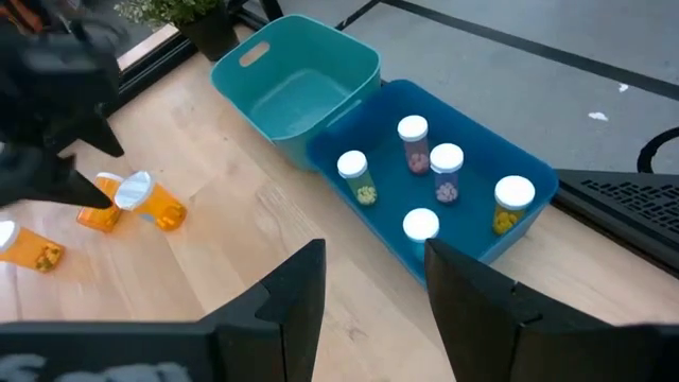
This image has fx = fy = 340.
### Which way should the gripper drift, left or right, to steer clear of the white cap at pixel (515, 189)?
left

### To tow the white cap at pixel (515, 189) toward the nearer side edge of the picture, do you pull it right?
yes

